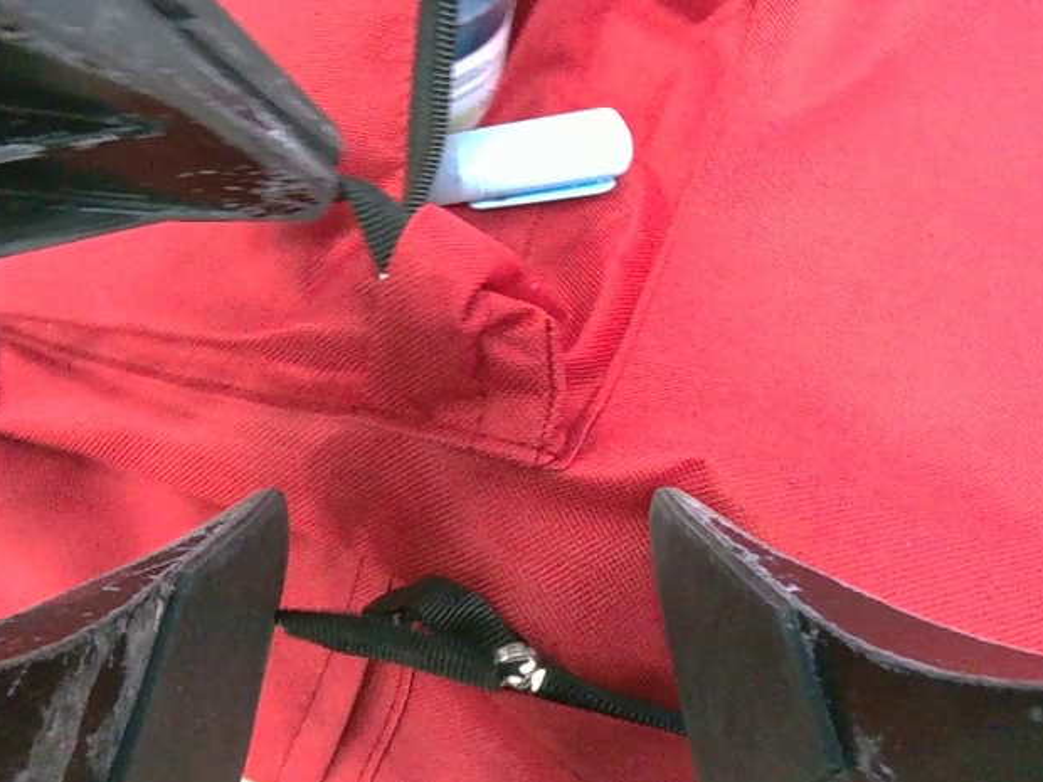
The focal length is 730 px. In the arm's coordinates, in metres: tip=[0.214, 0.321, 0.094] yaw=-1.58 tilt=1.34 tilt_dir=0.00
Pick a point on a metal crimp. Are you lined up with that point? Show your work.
Metal crimp: at (522, 670)
Where the gripper would land if lowered vertically: (471, 514)
Error right in the picture ≈ 0.010 m
Error up in the picture ≈ -0.031 m
Picture right, in the arm's axes = (cos(yaw), sin(yaw)) = (cos(-1.58), sin(-1.58)) = (-0.009, -1.000)
Picture up, in the arm's axes = (-sin(yaw), cos(yaw)) = (1.000, -0.009)
Move = error right × picture right + error up × picture up = 0.010 × (-0.009, -1.000) + (-0.031) × (1.000, -0.009) = (-0.031, -0.010) m
New position = tip + move = (0.214, 0.321) + (-0.031, -0.010) = (0.183, 0.311) m
Length of the move = √((-0.031)² + (-0.010)²) = 0.033 m
Lined up (within 0.02 m)? 0.033 ≥ 0.02, so no
